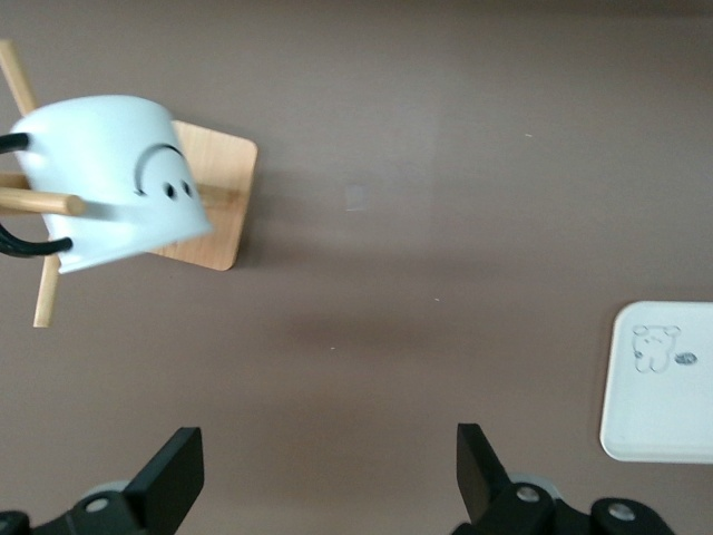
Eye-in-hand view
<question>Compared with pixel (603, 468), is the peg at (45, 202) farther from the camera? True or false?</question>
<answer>False</answer>
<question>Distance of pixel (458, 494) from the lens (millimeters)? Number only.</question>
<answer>588</answer>
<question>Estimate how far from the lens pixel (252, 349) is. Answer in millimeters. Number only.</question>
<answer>553</answer>
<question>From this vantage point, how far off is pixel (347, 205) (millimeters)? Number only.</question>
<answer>521</answer>
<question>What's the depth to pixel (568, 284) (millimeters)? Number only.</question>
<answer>537</answer>
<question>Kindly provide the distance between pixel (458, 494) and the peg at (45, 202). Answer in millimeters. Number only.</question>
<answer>587</answer>
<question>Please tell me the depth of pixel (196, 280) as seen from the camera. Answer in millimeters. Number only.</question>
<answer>538</answer>
